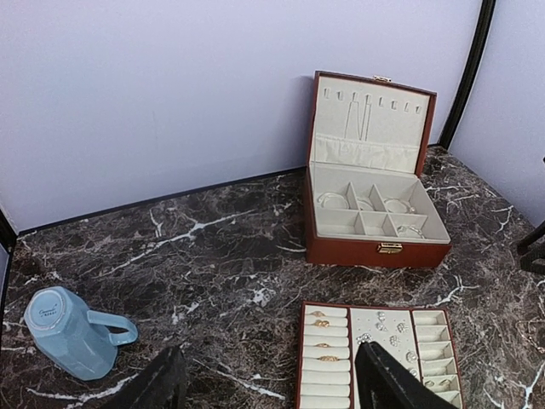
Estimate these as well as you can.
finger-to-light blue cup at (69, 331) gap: 0.238 metres
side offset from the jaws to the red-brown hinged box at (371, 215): right 0.174 metres
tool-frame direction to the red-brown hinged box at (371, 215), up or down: down
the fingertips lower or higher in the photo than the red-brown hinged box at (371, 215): lower
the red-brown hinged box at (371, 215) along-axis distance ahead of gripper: 0.362 metres
